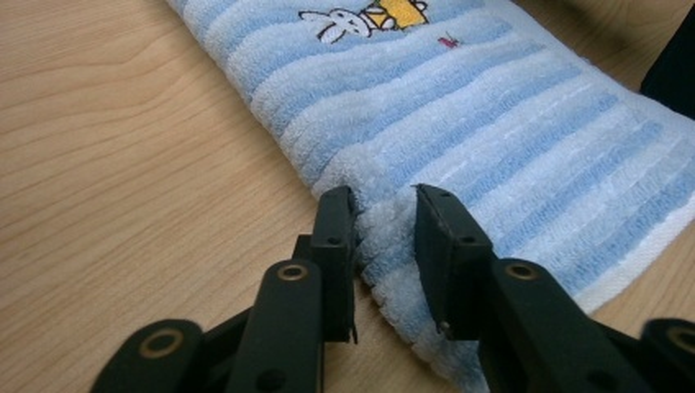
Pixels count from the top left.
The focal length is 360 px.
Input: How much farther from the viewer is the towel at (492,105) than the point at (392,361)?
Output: Around 1.0 in
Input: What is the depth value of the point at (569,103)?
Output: Around 5.2 in
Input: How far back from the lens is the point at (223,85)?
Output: Around 5.5 in
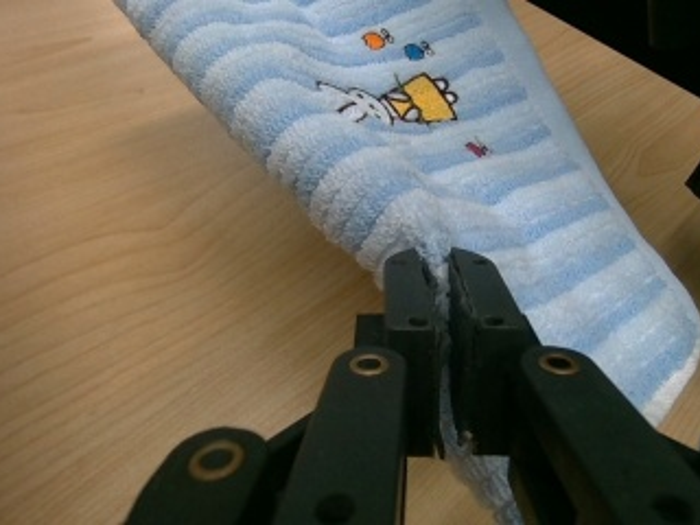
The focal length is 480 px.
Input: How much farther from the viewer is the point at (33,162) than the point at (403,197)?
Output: Around 4.2 in
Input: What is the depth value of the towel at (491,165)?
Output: Around 6.7 in
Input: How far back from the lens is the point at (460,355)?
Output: Around 3.4 in
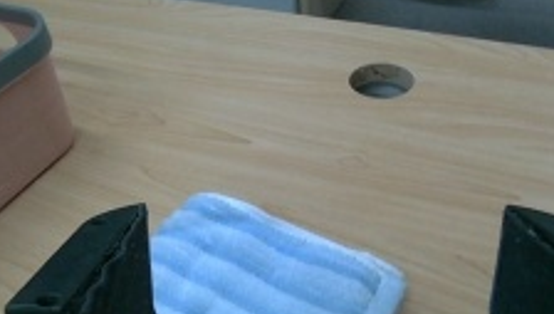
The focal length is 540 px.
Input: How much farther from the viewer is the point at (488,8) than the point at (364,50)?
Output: Around 49.5 in
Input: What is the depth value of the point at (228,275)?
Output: Around 10.3 in
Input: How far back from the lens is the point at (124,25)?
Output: Around 20.8 in
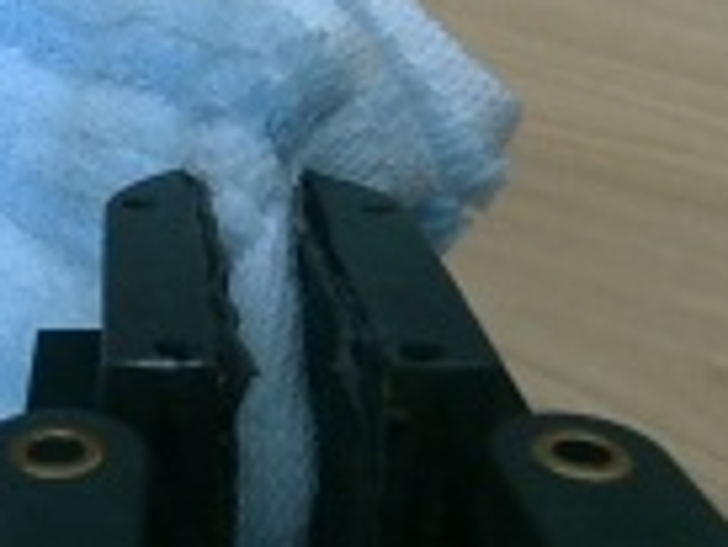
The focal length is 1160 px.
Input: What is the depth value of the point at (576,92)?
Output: Around 10.4 in
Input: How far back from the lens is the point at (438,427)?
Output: Around 3.1 in
